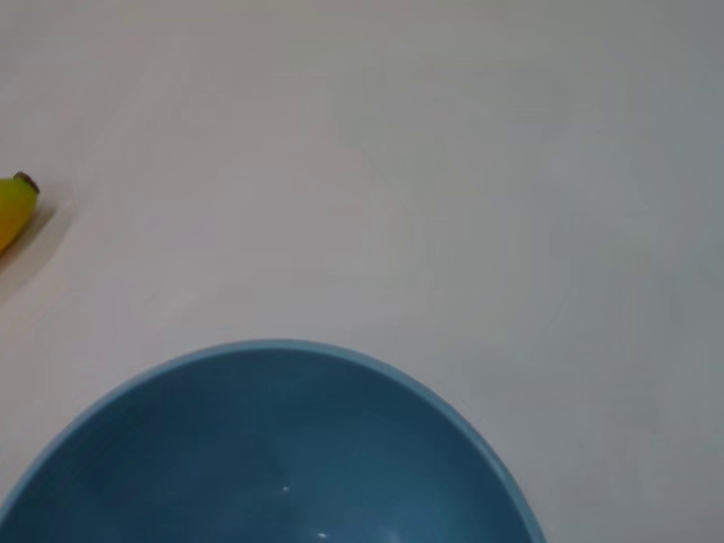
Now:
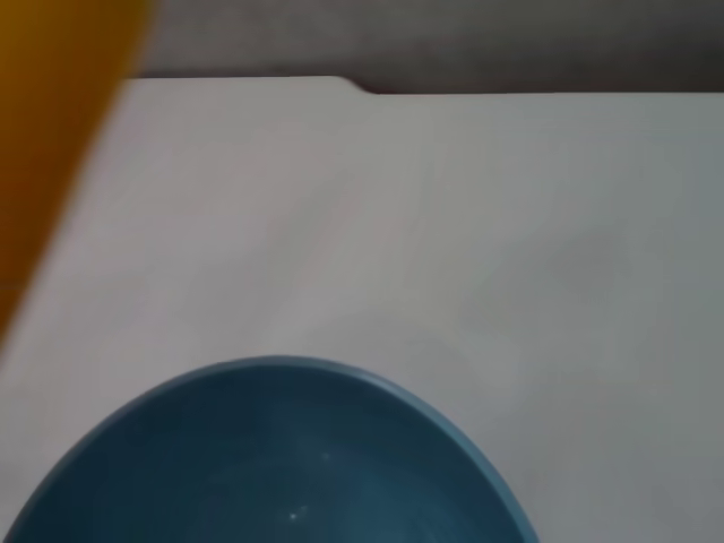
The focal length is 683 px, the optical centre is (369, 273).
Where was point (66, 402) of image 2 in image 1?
out of view
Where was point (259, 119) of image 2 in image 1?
out of view
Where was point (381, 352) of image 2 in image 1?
[238, 105]
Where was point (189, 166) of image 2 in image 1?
out of view
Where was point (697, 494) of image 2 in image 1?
[546, 262]
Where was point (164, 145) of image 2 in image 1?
out of view
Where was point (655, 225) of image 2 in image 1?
out of view
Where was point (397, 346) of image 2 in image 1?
[257, 100]
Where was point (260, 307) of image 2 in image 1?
[101, 45]
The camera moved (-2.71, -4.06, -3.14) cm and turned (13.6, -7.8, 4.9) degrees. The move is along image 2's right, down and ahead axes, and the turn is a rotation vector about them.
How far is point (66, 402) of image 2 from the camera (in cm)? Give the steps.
Same point in image 1: out of view, so can't triangulate
Estimated depth ≈ 43.6 cm
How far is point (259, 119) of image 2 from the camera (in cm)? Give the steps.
Same point in image 1: out of view, so can't triangulate
Estimated depth ≈ 56.4 cm
